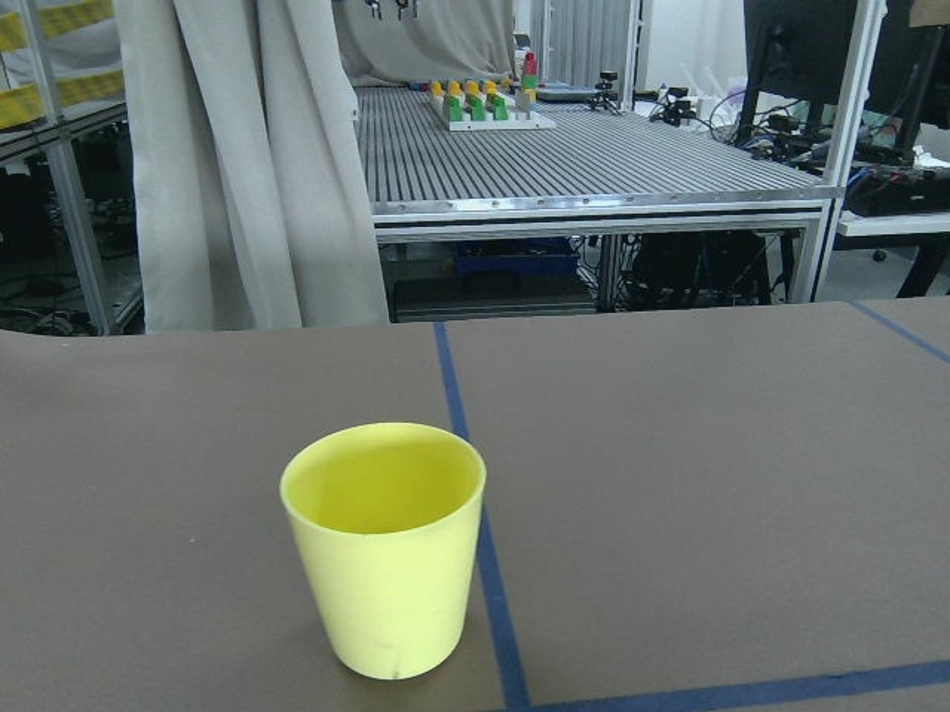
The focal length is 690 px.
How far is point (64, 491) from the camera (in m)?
0.402
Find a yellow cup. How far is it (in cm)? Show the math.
Location: (380, 497)
Opposite edges: (365, 426), (440, 660)
Apparent span = sqrt((440 - 365)^2 + (660 - 426)^2) = 246 px
Real span ≈ 10.3 cm
Distance = focal length * real span / apparent span = 690 * 10.3 / 246 = 28.9 cm
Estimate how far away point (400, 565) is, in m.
0.244
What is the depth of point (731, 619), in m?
0.315
